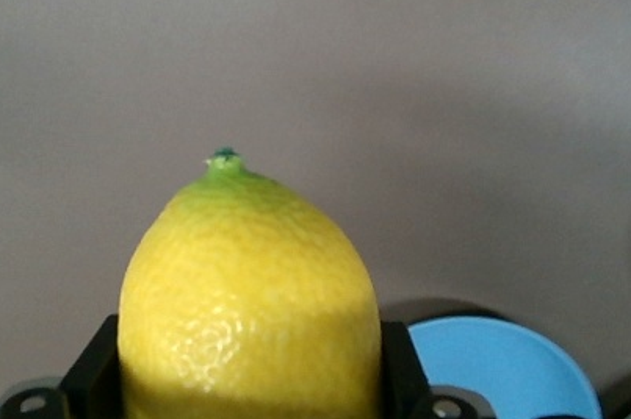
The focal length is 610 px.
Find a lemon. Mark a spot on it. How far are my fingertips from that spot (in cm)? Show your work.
Where the fingertips would meet: pixel (256, 364), depth: about 16.4 cm
Lemon: pixel (249, 316), depth: about 12.3 cm
Ahead = object depth - fingertip depth = 12.3 - 16.4 = -4.1 cm
Right of the fingertips: about 0.1 cm
Down from the fingertips: about -2.5 cm
Total distance = sqrt(ahead^2 + right^2 + down^2) = sqrt((-4.1)^2 + 0.1^2 + (-2.5)^2) = 4.8 cm
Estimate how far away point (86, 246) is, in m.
0.433
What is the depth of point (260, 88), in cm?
40.8
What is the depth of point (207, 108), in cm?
41.2
